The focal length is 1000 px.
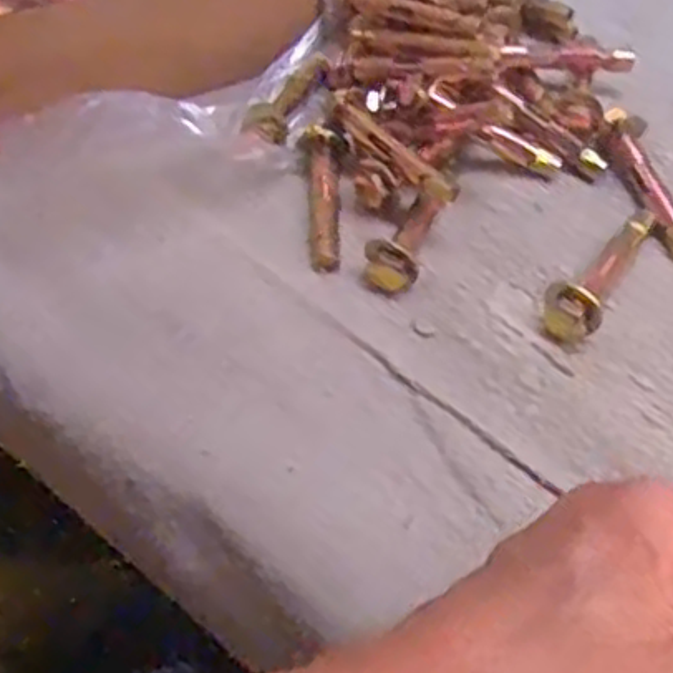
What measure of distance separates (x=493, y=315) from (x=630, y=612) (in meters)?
0.138

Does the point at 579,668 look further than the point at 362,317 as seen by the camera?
No

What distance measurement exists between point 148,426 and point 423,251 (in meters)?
0.113

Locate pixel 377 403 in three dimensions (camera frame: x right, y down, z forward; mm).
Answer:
(13, 21, 318)

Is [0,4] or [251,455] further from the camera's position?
[0,4]

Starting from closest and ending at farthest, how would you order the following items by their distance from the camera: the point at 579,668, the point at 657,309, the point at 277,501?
1. the point at 579,668
2. the point at 277,501
3. the point at 657,309

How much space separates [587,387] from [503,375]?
27 millimetres

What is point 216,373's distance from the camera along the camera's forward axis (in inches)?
12.96

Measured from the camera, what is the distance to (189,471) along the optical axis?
0.319 meters

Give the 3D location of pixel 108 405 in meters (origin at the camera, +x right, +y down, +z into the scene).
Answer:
(-0.076, 0.023, 0.340)

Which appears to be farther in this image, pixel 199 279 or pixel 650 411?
pixel 199 279

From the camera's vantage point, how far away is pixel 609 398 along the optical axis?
31.9 centimetres

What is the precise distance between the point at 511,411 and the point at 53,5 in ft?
0.731

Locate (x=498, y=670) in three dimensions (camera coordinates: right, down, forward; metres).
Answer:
(0.033, 0.068, 0.209)

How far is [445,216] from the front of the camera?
1.207 ft

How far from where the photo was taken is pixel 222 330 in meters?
0.338

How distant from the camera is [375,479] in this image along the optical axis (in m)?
0.306

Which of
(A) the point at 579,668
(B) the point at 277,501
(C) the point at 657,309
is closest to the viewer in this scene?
(A) the point at 579,668

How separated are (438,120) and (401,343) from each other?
0.302 feet

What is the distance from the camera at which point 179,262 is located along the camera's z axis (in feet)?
1.171

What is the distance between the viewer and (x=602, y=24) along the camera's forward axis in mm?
426

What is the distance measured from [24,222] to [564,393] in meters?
0.206

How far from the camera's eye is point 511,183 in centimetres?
37.5
